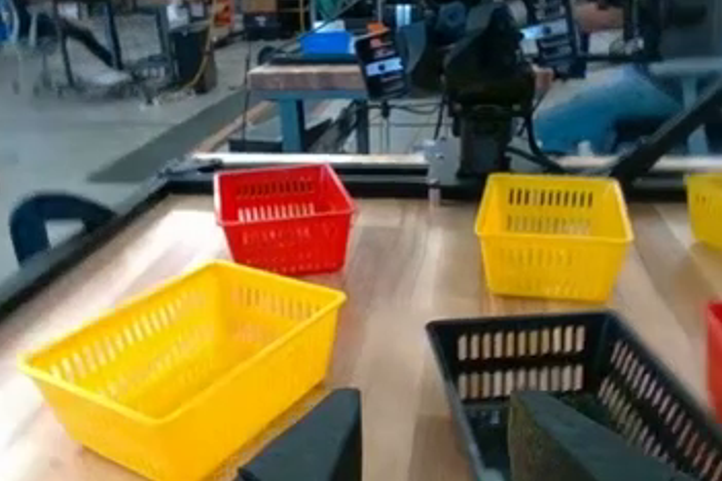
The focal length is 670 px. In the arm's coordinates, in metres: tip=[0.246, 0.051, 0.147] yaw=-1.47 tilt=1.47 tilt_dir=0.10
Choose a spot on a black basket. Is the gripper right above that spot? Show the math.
Black basket: at (572, 354)
Where the gripper would land: below the image
Gap right in the image ≈ 0.102 m
Gap up in the image ≈ 0.254 m
Image right, in the arm's axes = (cos(yaw), sin(yaw)) = (cos(-1.47), sin(-1.47)) = (0.101, -0.995)
Image up, in the arm's axes = (-sin(yaw), cos(yaw)) = (0.995, 0.101)
Move = gap right · image right + gap up · image up = 0.102 · (0.101, -0.995) + 0.254 · (0.995, 0.101) = (0.263, -0.076) m
Goal = tip + move = (0.246, 0.051) + (0.263, -0.076) = (0.509, -0.025) m
Length of the move = √(0.263² + (-0.076)²) = 0.274 m
Lined up (within 0.02 m)? 0.274 ≥ 0.02, so no
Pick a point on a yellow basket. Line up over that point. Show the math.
Yellow basket: at (169, 381)
Where the gripper would land: below the image
Gap right in the image ≈ -0.147 m
Gap up in the image ≈ 0.273 m
Image right, in the arm's axes = (cos(yaw), sin(yaw)) = (cos(-1.47), sin(-1.47)) = (0.101, -0.995)
Image up, in the arm's axes = (-sin(yaw), cos(yaw)) = (0.995, 0.101)
Move = gap right · image right + gap up · image up = -0.147 · (0.101, -0.995) + 0.273 · (0.995, 0.101) = (0.257, 0.174) m
Goal = tip + move = (0.246, 0.051) + (0.257, 0.174) = (0.503, 0.225) m
Length of the move = √(0.257² + 0.174²) = 0.310 m
Lined up before the move (within 0.02 m)? 0.310 ≥ 0.02, so no
